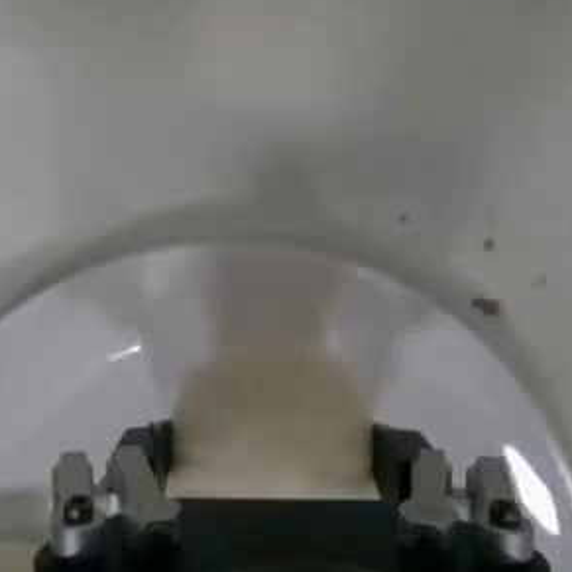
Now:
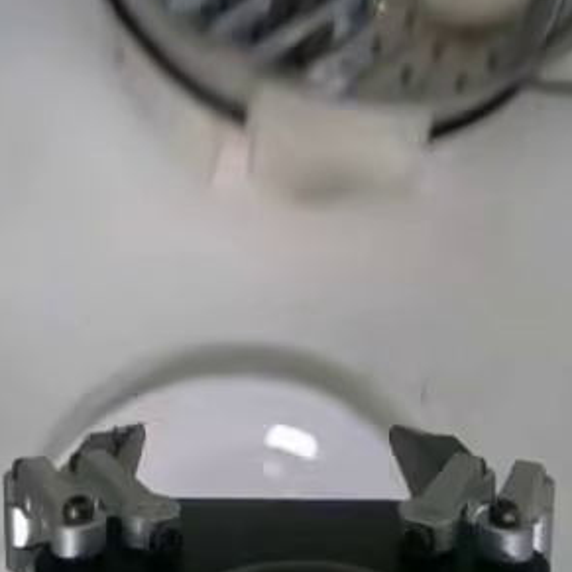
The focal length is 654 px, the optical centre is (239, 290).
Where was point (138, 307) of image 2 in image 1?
[17, 177]
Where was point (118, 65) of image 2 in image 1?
out of view
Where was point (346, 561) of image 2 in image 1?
on the gripper
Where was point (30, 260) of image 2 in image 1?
out of view
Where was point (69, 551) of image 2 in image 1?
on the gripper
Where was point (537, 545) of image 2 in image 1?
on the gripper
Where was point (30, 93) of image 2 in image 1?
out of view
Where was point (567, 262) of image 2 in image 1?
out of view
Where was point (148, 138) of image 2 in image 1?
out of view
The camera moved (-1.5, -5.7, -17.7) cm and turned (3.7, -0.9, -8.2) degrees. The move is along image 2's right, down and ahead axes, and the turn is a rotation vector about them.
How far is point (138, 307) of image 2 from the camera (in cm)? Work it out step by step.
Same point in image 1: (17, 177)
Lens distortion: small
With the camera's turn undone = (17, 177) rotated by (-3.7, 0.9, 8.2) degrees = (46, 191)
Disparity in y = 191 − 307 = -116 px
Pixels from centre = 191 − 290 = -99 px
Depth = (focal length × move down − pixels from centre × move ahead) / disparity = (654 × (-5.7) − (-99) × (-17.7)) / (-116) = (-3727.8 − 1752.3) / (-116) = -5480.1 / (-116) = 47.2 cm
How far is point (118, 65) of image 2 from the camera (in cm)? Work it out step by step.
Same point in image 1: out of view, so can't triangulate
Depth by eye ≈ 49.5 cm
